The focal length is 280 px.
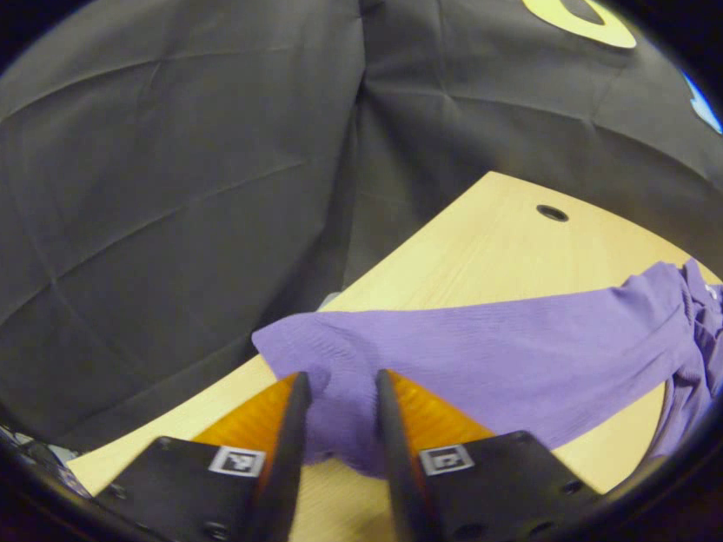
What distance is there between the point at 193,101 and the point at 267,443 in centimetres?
57.7

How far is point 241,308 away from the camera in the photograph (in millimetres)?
652

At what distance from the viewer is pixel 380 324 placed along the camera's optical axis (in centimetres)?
17.5

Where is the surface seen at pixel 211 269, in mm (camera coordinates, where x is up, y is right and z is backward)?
(1, -329, -548)

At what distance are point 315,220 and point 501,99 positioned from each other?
58.7cm

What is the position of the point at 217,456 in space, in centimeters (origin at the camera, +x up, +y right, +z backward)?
(-6.0, -3.8, -5.3)

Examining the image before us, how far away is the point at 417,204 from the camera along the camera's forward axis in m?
0.807

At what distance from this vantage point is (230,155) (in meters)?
0.469

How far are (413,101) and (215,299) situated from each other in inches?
29.74

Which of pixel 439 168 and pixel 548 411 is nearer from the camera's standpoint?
pixel 548 411

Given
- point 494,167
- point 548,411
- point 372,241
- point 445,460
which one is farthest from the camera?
point 372,241

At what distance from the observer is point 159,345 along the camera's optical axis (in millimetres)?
502

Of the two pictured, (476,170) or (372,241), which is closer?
(476,170)

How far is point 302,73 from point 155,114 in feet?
1.140

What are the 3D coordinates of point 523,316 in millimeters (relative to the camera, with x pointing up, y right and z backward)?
(-39, 121, -180)

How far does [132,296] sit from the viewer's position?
420 millimetres

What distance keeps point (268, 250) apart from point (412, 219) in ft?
1.505

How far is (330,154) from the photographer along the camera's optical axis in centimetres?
65.4

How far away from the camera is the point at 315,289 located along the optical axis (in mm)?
834

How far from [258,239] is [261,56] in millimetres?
487

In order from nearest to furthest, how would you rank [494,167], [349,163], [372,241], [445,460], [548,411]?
1. [445,460]
2. [548,411]
3. [494,167]
4. [349,163]
5. [372,241]

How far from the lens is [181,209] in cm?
44.2

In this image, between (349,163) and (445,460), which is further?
(349,163)
